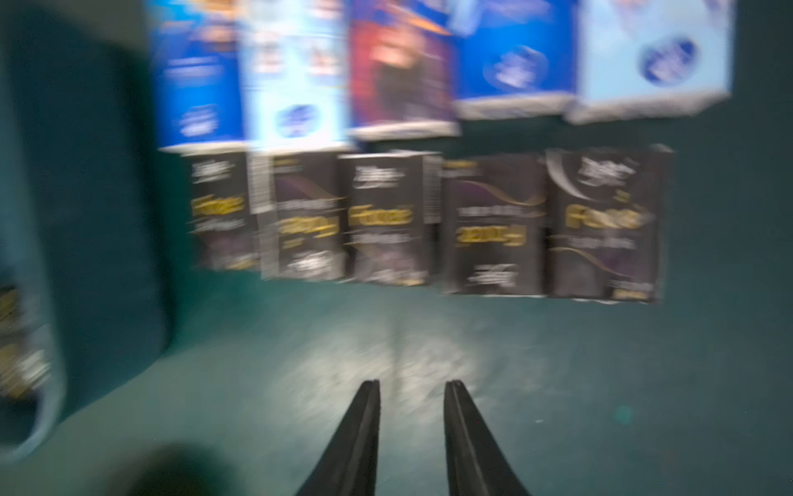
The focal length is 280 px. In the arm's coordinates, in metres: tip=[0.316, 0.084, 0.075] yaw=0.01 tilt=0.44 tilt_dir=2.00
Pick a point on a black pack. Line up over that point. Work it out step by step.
Black pack: at (607, 193)
Spot straight below the gripper: (423, 328)
Gap right in the image ≈ 0.081 m
Gap up in the image ≈ 0.070 m
Image right, in the arm's axes = (cos(yaw), sin(yaw)) = (cos(0.01), sin(0.01)) = (1.000, 0.010)
Image up, in the arm's axes = (-sin(yaw), cos(yaw)) = (-0.010, 1.000)
Move = gap right × image right + gap up × image up = 0.081 × (1.000, 0.010) + 0.070 × (-0.010, 1.000) = (0.080, 0.071) m
Goal = tip + move = (0.316, 0.084) + (0.080, 0.071) = (0.396, 0.155) m
Length of the move = √(0.080² + 0.071²) = 0.107 m
Lined up before moving (within 0.02 m)? 0.107 ≥ 0.02, so no
